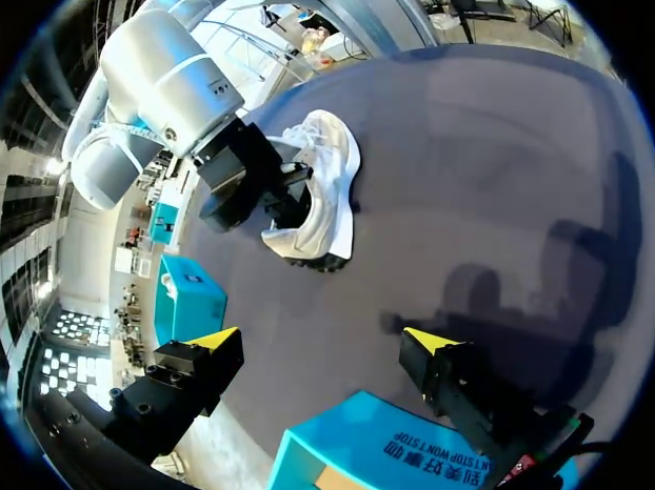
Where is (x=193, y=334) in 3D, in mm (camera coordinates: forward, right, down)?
(457, -340, 228)

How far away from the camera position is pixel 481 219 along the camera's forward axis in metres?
0.216

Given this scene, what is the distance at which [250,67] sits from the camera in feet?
7.681

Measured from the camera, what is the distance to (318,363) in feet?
1.033

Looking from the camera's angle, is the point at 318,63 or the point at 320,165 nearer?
the point at 320,165

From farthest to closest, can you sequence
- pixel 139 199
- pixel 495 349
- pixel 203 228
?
pixel 139 199 > pixel 203 228 > pixel 495 349

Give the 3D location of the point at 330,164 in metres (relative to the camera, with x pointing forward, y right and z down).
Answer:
(0.306, 0.004, -0.116)

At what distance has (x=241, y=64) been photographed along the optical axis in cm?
221.4

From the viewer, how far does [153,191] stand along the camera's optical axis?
3175mm

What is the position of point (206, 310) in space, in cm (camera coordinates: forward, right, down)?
(48.5, -30.3, 16.6)

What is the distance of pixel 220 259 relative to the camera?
589mm

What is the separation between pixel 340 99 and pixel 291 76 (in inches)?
109.82

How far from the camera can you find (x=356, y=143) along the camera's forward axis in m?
0.359

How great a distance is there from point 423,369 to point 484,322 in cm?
17.6

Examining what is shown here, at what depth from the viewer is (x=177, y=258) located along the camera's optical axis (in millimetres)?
668

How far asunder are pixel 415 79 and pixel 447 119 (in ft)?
0.418

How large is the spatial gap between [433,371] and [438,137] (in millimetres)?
307

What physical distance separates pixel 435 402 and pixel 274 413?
1.398ft

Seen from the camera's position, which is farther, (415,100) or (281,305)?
(281,305)

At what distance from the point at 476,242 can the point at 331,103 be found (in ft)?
1.364

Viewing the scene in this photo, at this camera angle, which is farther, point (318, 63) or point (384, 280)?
point (318, 63)

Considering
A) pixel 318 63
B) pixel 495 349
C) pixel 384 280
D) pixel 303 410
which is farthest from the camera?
pixel 318 63

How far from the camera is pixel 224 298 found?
520 mm
